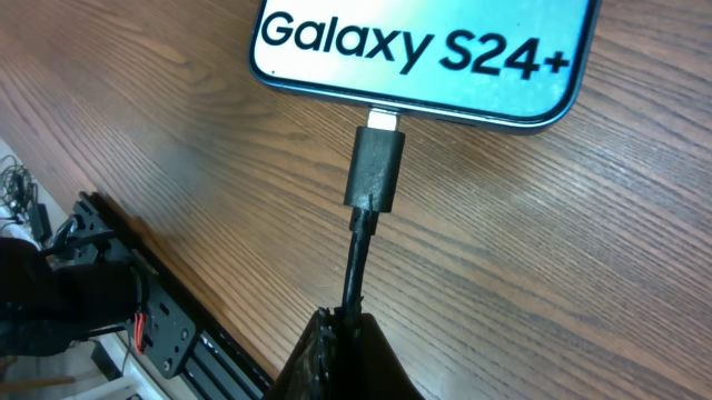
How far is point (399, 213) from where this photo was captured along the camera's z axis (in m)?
0.282

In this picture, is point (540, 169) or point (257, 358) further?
point (257, 358)

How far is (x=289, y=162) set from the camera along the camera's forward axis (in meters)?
0.328

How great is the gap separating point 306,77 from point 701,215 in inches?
9.65

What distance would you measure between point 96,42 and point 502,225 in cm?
53.8

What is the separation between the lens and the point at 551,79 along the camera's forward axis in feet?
0.259

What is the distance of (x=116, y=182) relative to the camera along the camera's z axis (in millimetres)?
438

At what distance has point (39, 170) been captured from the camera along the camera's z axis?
516 millimetres

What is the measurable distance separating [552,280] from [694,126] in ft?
0.397

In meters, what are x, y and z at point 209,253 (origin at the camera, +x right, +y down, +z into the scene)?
(-0.145, 0.056, 0.366)

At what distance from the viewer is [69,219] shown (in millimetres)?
429

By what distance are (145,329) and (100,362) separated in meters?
1.754

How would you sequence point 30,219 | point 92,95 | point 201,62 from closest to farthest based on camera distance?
1. point 201,62
2. point 92,95
3. point 30,219

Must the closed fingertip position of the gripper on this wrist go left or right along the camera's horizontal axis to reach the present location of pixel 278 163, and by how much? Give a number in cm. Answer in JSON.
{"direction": "left", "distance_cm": 6.8}

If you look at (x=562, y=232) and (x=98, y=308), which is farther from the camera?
(x=98, y=308)

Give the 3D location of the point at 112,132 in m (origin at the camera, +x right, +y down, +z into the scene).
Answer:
(-0.297, -0.082, 0.445)

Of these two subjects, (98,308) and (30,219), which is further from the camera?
(30,219)

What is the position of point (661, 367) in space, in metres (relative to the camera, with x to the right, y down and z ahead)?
(0.182, 0.099, 0.211)

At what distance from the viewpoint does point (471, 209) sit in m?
0.259

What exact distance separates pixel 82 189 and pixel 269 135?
1.009 feet

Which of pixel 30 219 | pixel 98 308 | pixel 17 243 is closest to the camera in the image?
pixel 17 243

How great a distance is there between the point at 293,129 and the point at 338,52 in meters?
0.246

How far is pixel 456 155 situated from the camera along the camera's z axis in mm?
265

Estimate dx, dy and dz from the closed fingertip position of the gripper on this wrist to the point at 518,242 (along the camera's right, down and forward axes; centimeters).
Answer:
(11.4, -0.5, 15.1)

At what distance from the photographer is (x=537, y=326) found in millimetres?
239

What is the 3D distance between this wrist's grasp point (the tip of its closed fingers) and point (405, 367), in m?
0.208

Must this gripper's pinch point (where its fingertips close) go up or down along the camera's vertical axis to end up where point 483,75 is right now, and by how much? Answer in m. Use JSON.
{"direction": "up", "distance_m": 0.063}
